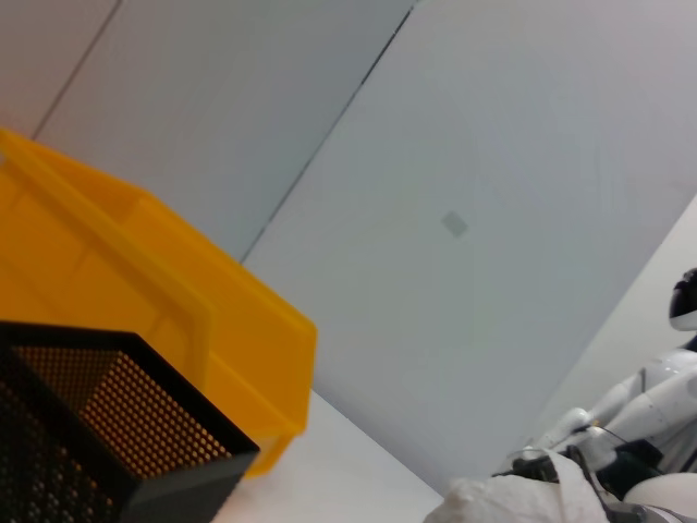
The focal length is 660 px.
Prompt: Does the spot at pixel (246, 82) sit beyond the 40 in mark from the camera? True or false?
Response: False.

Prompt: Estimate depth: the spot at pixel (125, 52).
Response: 19.3 in.

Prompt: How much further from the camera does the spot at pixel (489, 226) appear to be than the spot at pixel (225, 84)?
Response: 7.4 in.

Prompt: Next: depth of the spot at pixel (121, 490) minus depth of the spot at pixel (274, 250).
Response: -26.6 in.

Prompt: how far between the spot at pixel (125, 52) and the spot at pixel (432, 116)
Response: 16.9 in.

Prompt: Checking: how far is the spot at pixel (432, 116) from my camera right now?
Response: 32.4 in.

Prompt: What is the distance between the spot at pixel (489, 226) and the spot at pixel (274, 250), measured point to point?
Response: 10.7 in.

